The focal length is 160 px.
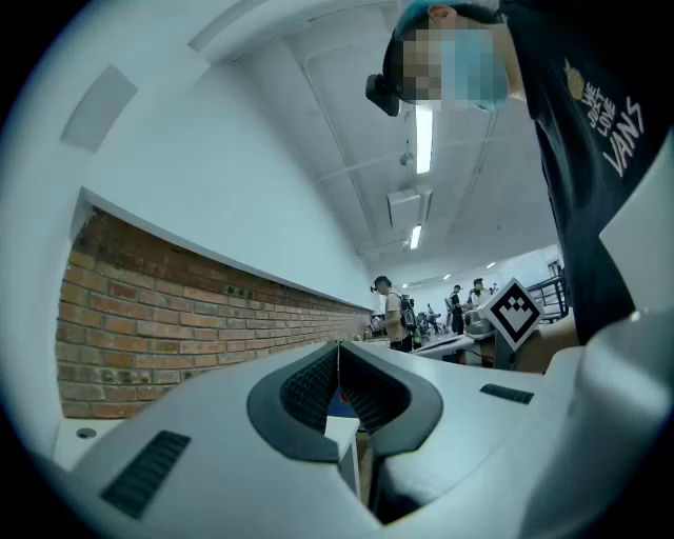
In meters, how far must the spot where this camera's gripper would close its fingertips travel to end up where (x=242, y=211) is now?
0.91

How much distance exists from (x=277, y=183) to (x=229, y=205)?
1.899 ft

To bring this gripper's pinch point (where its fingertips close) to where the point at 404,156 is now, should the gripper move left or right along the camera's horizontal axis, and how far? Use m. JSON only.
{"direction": "right", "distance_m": 0.931}

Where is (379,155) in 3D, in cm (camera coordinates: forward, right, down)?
(193.8, 60.8, -154.7)

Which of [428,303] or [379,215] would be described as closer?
[379,215]

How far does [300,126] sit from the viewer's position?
1462 millimetres

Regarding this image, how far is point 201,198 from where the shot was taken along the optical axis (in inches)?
21.12

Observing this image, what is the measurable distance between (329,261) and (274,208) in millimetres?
994

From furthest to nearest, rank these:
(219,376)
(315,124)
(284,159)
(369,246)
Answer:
1. (369,246)
2. (315,124)
3. (284,159)
4. (219,376)

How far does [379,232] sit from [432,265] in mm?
2264

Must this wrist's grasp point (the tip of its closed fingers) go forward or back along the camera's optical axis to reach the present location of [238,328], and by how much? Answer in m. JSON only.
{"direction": "forward", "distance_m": 0.649}

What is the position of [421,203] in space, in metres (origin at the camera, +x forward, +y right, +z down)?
(2.537, 1.519, -1.100)

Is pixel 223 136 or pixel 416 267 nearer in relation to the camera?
pixel 223 136

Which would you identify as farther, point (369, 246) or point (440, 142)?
point (369, 246)

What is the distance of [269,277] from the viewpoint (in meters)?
0.96

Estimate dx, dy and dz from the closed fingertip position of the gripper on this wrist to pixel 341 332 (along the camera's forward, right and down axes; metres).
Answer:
(2.119, 0.073, 0.923)

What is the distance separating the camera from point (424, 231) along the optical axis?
12.650 feet

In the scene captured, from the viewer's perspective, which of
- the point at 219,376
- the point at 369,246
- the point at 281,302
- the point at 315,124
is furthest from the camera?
the point at 369,246

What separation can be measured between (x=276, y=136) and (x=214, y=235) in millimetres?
1228

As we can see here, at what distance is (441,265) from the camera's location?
14.676ft

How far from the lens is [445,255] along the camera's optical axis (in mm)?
4455

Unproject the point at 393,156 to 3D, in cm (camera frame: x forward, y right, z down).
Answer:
(188.6, 78.8, -151.0)

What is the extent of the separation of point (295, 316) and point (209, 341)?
2.474ft

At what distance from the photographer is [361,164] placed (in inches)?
78.28

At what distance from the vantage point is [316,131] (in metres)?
1.54

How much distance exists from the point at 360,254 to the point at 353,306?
65.52 inches

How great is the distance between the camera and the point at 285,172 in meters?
1.30
